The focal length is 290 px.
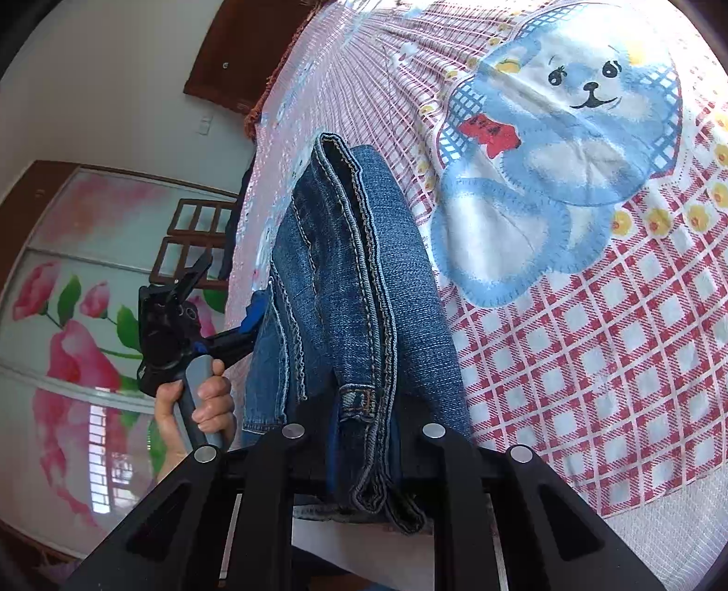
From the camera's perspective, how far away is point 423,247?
0.13 metres

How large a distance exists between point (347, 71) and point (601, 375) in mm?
481

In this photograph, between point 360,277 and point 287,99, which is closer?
point 360,277

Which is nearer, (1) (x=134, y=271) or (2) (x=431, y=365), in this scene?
(2) (x=431, y=365)

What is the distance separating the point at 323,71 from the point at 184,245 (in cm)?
131.3

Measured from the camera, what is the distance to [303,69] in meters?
0.72

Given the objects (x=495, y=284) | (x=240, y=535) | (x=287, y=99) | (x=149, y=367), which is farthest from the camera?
(x=287, y=99)

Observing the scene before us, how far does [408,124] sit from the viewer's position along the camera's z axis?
177mm

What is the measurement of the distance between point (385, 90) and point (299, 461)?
28.9 cm

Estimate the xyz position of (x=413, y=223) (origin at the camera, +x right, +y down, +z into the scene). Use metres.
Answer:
(0.024, -0.036, 0.138)

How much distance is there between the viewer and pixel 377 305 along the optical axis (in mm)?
103

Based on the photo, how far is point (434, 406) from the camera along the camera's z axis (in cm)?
9.6

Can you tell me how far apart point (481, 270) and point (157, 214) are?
2.27m

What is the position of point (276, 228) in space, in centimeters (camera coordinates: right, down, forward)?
(-13.6, -10.5, 42.7)

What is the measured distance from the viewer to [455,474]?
0.189ft

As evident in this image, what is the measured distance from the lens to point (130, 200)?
153.5 cm

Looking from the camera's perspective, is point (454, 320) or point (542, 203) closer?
point (542, 203)

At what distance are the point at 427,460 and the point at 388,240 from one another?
3.40 inches

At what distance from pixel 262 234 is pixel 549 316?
1.701 feet

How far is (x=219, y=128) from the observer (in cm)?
163.2

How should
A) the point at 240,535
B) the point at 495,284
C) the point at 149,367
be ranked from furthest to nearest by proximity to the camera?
the point at 149,367 → the point at 495,284 → the point at 240,535

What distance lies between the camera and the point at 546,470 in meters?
0.06

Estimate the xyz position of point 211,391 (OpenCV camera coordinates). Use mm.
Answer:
(-149, 93, 241)
